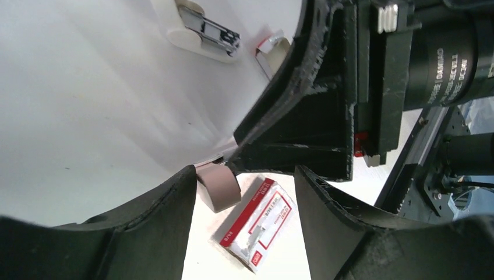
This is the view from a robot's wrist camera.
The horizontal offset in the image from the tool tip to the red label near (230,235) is 1.2cm to the left.
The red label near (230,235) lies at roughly 19.6cm from the camera.
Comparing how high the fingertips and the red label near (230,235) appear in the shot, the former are higher.
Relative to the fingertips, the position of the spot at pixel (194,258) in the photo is lower.
